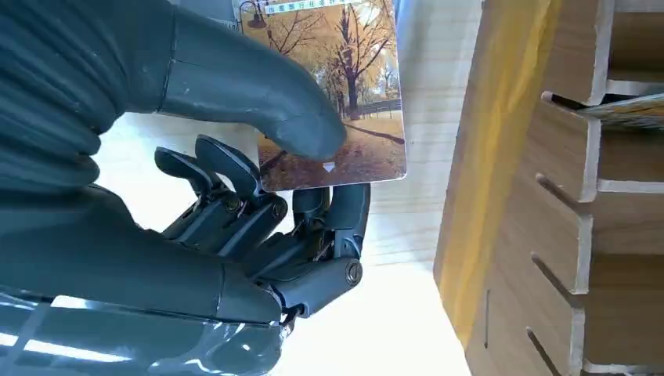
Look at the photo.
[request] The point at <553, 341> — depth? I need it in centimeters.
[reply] I'd estimate 10.4 cm.
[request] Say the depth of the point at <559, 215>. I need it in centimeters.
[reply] That's 10.1 cm.
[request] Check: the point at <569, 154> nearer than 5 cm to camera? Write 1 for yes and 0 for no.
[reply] 0
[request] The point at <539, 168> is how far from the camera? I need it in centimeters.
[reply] It's about 11.1 cm away.
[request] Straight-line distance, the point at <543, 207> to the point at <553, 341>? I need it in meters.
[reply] Approximately 0.042 m.
